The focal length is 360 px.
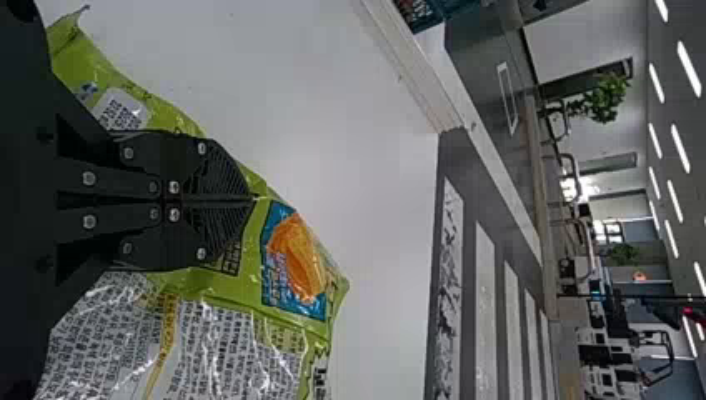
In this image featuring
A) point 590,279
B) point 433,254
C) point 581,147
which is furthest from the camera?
point 581,147

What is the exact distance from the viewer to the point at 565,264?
264.88 inches

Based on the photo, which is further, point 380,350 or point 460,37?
point 460,37

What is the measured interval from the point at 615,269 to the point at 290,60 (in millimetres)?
14900

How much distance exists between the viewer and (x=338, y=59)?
0.398 meters

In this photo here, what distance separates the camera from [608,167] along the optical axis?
1090.4 centimetres

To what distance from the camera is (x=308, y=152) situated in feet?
1.075

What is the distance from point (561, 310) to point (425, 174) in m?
6.317

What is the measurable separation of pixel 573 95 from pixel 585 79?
497mm

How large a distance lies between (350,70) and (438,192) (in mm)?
2310

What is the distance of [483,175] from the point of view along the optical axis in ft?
12.443

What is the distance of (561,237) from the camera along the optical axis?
291.59 inches

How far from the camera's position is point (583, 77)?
9.458 metres

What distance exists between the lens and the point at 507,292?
377.1 cm

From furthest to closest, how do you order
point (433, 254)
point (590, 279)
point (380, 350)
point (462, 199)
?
1. point (590, 279)
2. point (462, 199)
3. point (433, 254)
4. point (380, 350)

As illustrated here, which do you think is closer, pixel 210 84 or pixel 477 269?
pixel 210 84

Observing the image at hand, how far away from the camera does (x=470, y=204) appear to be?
126.75 inches

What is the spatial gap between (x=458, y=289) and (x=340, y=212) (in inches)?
98.29

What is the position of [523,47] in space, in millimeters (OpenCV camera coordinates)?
(4307, -3944, 9382)

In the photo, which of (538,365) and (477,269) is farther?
(538,365)

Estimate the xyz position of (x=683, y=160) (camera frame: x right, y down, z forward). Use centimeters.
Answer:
(696.1, -80.6, 768.4)

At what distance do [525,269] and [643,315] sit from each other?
7402 mm

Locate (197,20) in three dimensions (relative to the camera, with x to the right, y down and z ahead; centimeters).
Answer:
(-11.3, -12.5, 25.2)
